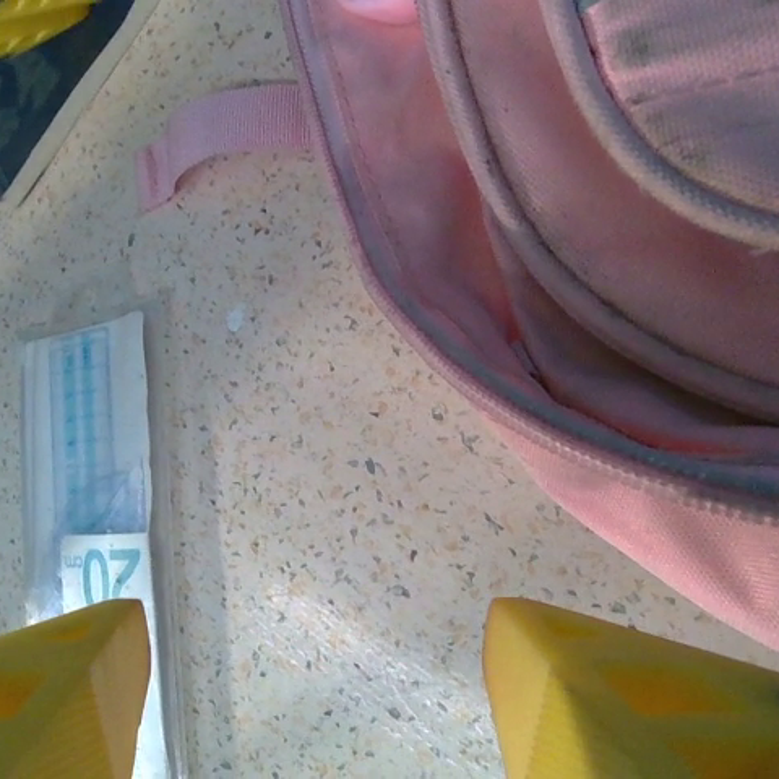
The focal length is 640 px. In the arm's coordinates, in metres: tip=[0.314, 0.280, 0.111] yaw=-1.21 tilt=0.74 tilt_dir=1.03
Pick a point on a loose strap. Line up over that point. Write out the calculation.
Loose strap: at (223, 138)
Spot straight below the gripper: (488, 549)
Error right in the picture ≈ -0.089 m
Error up in the picture ≈ 0.141 m
Picture right, in the arm's axes = (cos(yaw), sin(yaw)) = (cos(-1.21), sin(-1.21)) = (0.353, -0.936)
Picture up, in the arm's axes = (-sin(yaw), cos(yaw)) = (0.936, 0.353)
Move = error right · picture right + error up · picture up = -0.089 · (0.353, -0.936) + 0.141 · (0.936, 0.353) = (0.101, 0.133) m
Target = tip + move = (0.314, 0.280) + (0.101, 0.133) = (0.415, 0.413) m
Distance to move = √(0.101² + 0.133²) = 0.167 m
Already lined up (within 0.02 m)? 0.167 ≥ 0.02, so no
